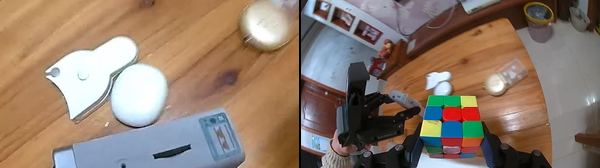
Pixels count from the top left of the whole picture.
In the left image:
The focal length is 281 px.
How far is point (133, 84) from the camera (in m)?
0.235
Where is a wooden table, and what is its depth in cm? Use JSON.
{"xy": [50, 10], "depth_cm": 28.4}
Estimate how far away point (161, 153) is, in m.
0.079
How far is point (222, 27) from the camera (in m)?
0.268
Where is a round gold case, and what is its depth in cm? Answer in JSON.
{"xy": [265, 26], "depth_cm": 24.7}
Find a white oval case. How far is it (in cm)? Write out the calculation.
Pixel: (139, 93)
Endpoints: (112, 88), (165, 102)
Size in pixels = √((165 - 112)² + (102 - 88)²) = 55 px
Real size ≈ 4.6 cm
Depth = focal length · real size / size in pixels = 281 · 4.6 / 55 = 23.5 cm
